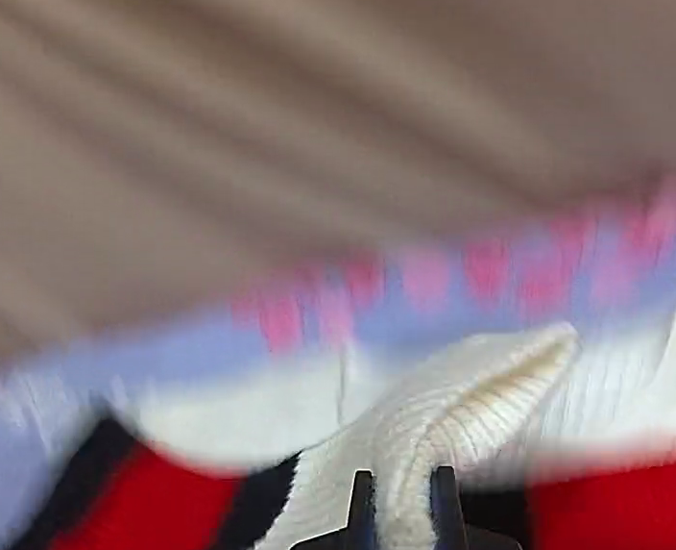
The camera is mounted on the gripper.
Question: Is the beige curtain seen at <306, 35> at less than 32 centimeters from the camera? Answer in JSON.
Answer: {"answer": true}

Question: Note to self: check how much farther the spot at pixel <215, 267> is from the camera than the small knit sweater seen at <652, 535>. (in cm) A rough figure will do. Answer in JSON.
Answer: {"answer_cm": 22}

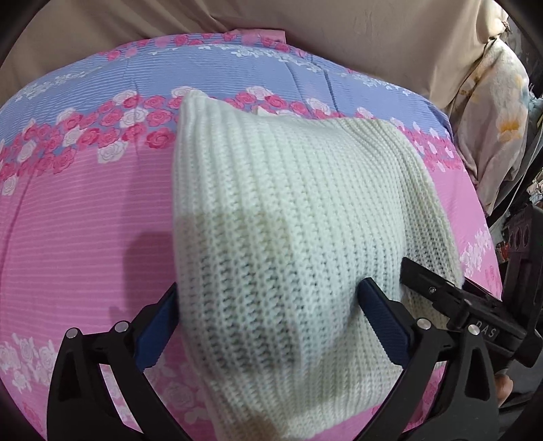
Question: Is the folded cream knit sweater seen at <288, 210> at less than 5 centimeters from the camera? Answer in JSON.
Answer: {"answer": false}

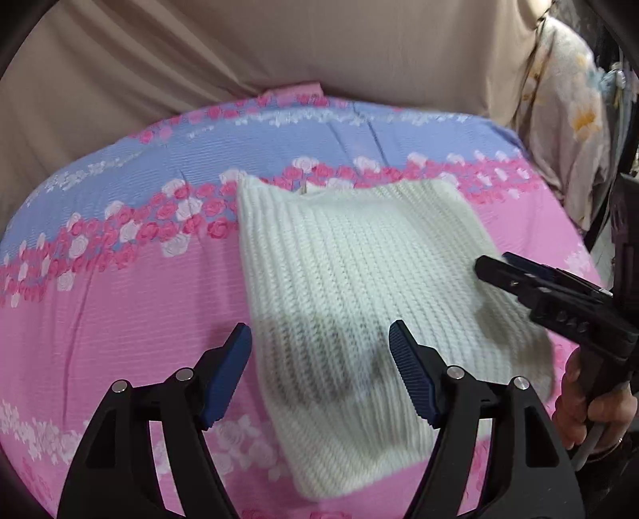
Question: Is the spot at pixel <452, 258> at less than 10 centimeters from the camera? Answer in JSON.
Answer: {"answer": false}

